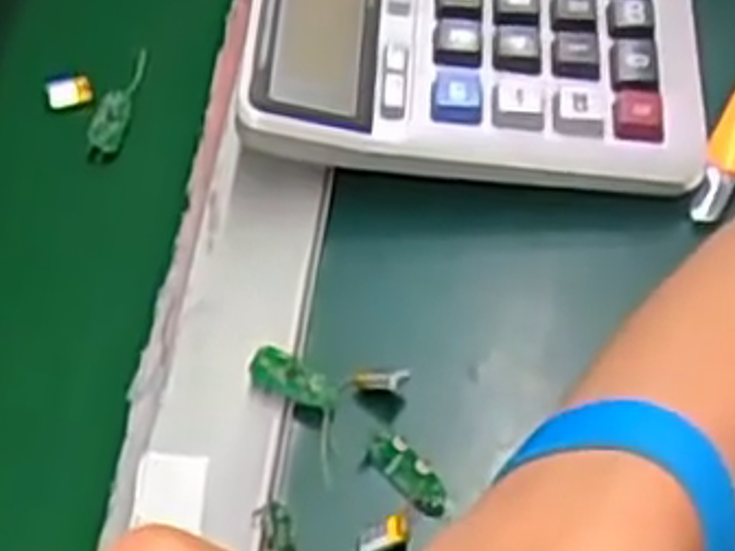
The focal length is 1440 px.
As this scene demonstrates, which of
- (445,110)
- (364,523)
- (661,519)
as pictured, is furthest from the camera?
(445,110)

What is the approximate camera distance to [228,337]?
1.477ft

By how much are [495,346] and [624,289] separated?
48 millimetres

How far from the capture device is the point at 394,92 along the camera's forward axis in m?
0.47

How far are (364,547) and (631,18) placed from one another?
0.21 meters

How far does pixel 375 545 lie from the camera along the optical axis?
16.11 inches

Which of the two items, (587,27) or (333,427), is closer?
(333,427)

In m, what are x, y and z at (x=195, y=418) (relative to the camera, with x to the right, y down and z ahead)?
(-0.051, 0.043, 0.441)

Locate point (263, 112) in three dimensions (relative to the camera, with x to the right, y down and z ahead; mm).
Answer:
(-33, -51, 455)

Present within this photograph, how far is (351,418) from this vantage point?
1.446ft

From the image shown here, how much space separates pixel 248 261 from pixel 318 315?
29 mm

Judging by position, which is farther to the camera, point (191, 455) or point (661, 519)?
point (191, 455)

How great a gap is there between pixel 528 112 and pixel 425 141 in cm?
3.6

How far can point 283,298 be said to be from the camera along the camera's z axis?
0.46m

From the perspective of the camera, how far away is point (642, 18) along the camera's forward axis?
49.5 cm

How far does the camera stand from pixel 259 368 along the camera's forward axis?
44.2 cm

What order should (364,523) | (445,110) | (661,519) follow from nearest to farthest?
(661,519)
(364,523)
(445,110)

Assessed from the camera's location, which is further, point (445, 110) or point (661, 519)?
point (445, 110)

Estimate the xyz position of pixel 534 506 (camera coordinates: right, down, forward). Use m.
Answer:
(0.031, 0.043, 0.268)

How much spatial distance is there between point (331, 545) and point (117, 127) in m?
0.18

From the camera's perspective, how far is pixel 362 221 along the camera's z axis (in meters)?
0.48

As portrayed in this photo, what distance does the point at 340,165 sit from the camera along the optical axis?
469 mm

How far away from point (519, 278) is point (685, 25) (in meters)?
0.11
